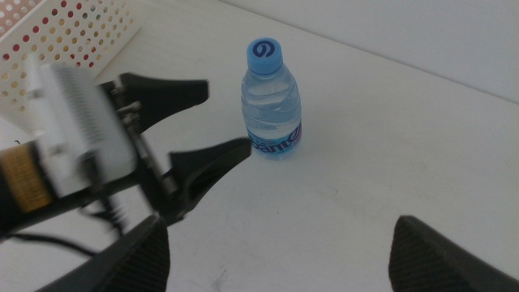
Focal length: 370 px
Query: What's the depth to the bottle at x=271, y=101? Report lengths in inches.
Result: about 13 inches
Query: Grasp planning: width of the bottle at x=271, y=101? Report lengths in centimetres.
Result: about 6 centimetres
